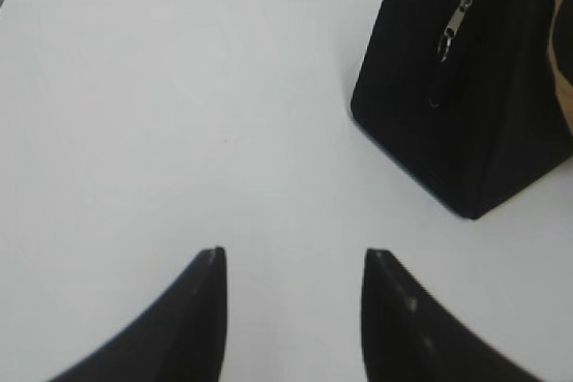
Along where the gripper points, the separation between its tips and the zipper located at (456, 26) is 10.3 inches.
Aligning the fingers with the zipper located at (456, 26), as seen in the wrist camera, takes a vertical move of 1.0 inches up.
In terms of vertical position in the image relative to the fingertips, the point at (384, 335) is further down.
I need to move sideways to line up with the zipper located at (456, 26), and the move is 4.6 inches to the right.
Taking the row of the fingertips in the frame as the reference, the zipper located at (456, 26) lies above it.
